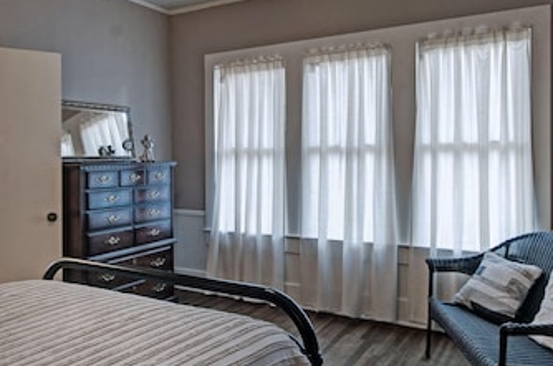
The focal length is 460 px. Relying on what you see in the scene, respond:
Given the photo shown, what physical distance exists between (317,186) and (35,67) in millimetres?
2367

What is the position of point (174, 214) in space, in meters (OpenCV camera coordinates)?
(-1.05, 0.31, 4.90)

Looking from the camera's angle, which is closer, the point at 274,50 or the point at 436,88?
the point at 436,88

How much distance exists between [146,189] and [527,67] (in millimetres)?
3117

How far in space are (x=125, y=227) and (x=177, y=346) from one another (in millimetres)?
2519

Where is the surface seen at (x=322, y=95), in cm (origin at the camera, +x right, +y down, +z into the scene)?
(40, -76, 386)

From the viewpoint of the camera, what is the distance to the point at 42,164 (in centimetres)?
348

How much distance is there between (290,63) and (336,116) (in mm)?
675

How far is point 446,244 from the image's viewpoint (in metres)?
3.40

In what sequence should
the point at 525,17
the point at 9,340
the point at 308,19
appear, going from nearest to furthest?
the point at 9,340 < the point at 525,17 < the point at 308,19

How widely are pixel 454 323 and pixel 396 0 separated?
8.15 ft

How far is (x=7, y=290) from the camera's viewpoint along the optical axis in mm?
2136

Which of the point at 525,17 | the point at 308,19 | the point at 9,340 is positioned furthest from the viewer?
the point at 308,19

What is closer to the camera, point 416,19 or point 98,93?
point 416,19

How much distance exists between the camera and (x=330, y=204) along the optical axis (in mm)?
3904

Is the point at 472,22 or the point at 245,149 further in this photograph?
the point at 245,149

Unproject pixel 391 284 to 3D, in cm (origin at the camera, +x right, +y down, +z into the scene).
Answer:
(92, 79, 364)

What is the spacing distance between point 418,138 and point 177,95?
8.52 ft

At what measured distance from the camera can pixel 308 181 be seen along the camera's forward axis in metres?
4.00

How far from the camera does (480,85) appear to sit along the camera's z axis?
317 centimetres

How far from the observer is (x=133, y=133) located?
177 inches

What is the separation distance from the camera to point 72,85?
13.1 feet

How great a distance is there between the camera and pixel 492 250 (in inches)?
119
